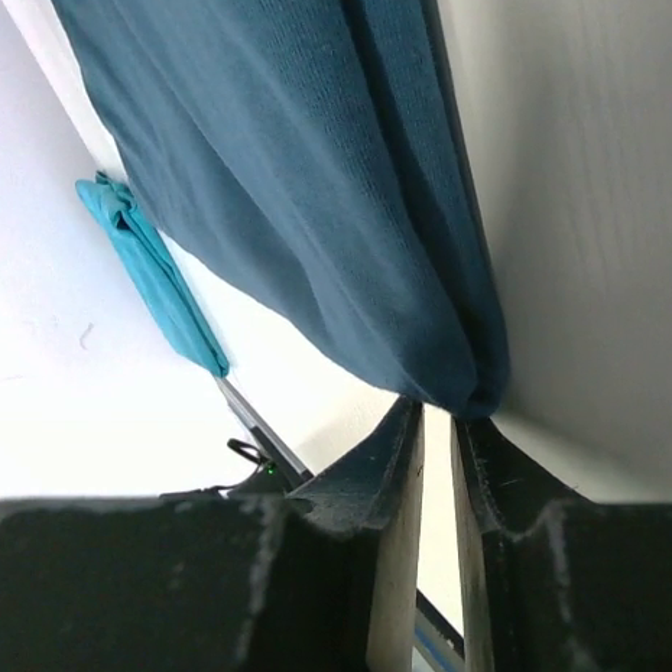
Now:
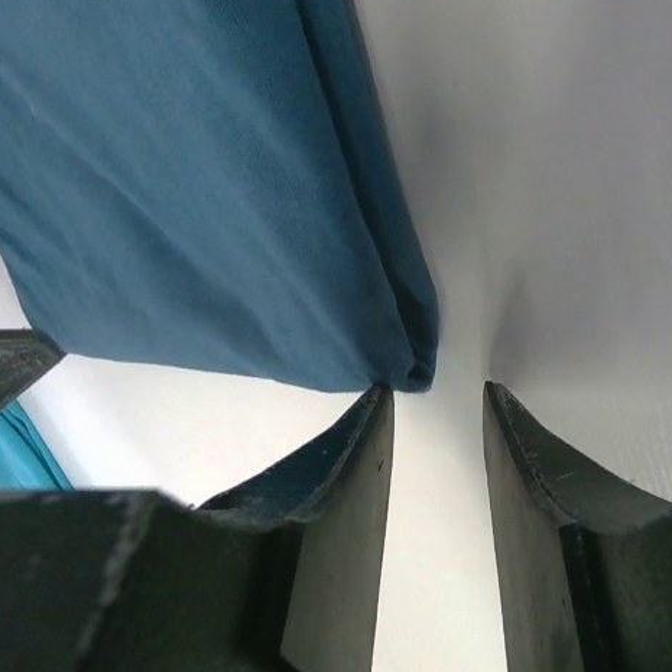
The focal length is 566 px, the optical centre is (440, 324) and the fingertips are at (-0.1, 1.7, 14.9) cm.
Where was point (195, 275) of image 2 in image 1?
[257, 215]
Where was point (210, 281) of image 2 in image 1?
[270, 226]
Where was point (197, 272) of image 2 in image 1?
[259, 213]
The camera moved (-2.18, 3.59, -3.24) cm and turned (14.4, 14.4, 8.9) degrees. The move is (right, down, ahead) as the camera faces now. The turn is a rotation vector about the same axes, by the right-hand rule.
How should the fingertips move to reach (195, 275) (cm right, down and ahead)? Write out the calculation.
In image 1: (257, 215)
Lens distortion: small
Corrected for the turn = (257, 215) rotated by (-14.4, -14.4, -8.9) degrees = (80, 399)
Shift in y = 399 − 275 = 124 px
Pixels from centre = 399 − 324 = 75 px
Depth = (focal length × move down − pixels from centre × move ahead) ÷ shift = (566 × 3.59 − 75 × (-3.24)) ÷ 124 = (2031.94 − (-243)) ÷ 124 = 2274.94 ÷ 124 = 18.3 cm
Right of the camera = (x − centre x) × depth ÷ focal length = (195 − 440) × 18.3 ÷ 566 = -7.9 cm
Down from the camera = (y − centre y) × depth ÷ focal length = (275 − 324) × 18.3 ÷ 566 = -1.6 cm
From the fingertips = (right, down, depth) − fingertips = (-7.9, -1.6, 18.3) − (-0.1, 1.7, 14.9) = (-7.8, -3.3, 3.4) cm
Between the fingers? no
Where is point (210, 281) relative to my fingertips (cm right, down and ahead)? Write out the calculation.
In image 1: (270, 226)
Lens distortion: small
Corrected for the turn = (270, 226) rotated by (-14.4, -14.4, -8.9) degrees = (96, 409)
Shift in y = 409 − 281 = 128 px
Pixels from centre = 409 − 324 = 85 px
Depth = (focal length × move down − pixels from centre × move ahead) ÷ shift = (566 × 3.59 − 85 × (-3.24)) ÷ 128 = (2031.94 − (-275.4)) ÷ 128 = 2307.34 ÷ 128 = 18.0 cm
Right of the camera = (x − centre x) × depth ÷ focal length = (210 − 440) × 18.0 ÷ 566 = -7.3 cm
Down from the camera = (y − centre y) × depth ÷ focal length = (281 − 324) × 18.0 ÷ 566 = -1.4 cm
From the fingertips = (right, down, depth) − fingertips = (-7.3, -1.4, 18.0) − (-0.1, 1.7, 14.9) = (-7.2, -3.1, 3.1) cm
Between the fingers? no
